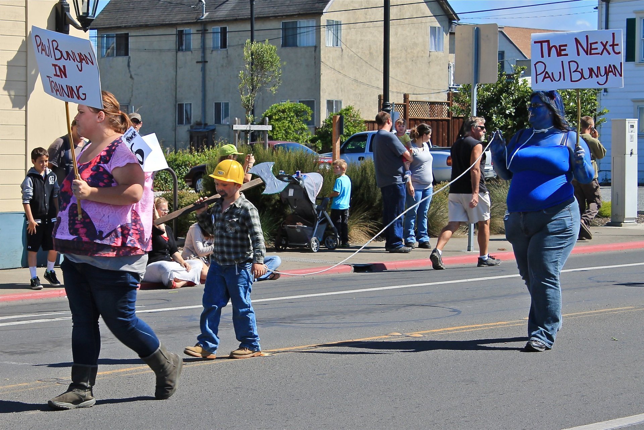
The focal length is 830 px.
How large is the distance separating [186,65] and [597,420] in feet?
138

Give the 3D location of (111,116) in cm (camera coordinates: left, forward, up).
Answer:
(127, 503, 60)

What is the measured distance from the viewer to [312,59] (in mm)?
41125

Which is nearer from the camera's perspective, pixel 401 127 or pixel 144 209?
pixel 144 209

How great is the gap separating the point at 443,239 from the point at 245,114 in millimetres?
31580

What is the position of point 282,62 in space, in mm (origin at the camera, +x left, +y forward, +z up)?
(1984, 41781, 7641)

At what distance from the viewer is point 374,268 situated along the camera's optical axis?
39.9ft

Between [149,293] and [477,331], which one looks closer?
[477,331]

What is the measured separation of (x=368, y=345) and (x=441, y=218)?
30.5 ft

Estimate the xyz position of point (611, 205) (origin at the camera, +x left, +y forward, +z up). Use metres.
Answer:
(-6.52, 18.70, 0.22)

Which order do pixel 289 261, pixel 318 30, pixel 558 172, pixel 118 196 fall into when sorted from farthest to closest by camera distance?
1. pixel 318 30
2. pixel 289 261
3. pixel 558 172
4. pixel 118 196

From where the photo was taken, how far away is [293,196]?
44.7 ft

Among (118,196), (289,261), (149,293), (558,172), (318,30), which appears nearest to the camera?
(118,196)

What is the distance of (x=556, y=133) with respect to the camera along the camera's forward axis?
6547 mm

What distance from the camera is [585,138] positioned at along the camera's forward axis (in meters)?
14.2

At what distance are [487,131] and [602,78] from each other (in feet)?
57.3

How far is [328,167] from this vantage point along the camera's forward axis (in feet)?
52.2

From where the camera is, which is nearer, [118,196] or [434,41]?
[118,196]

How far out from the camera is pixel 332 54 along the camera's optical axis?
41281mm

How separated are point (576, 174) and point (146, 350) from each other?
354 cm

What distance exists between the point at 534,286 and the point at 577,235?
0.61 meters

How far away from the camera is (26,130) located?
12492 mm

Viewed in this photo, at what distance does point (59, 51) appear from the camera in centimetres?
529
